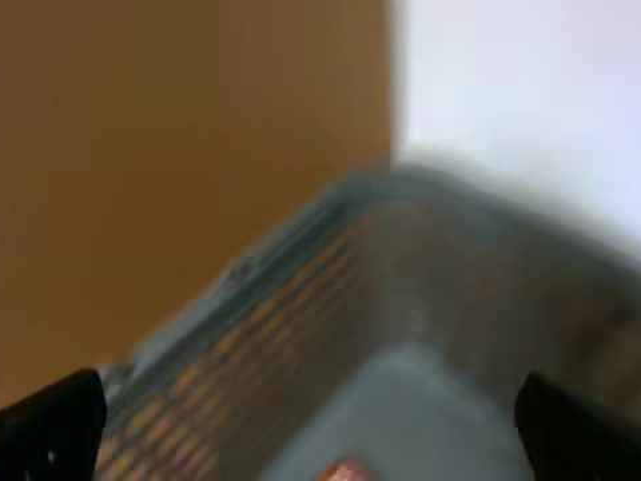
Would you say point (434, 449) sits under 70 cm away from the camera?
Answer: yes
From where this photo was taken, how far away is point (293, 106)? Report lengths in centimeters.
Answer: 43.0 cm
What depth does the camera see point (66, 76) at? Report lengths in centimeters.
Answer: 28.6 cm
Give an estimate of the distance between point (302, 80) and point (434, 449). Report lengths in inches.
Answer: 14.9 in
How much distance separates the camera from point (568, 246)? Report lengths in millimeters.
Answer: 268 mm
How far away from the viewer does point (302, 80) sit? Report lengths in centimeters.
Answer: 42.5 cm
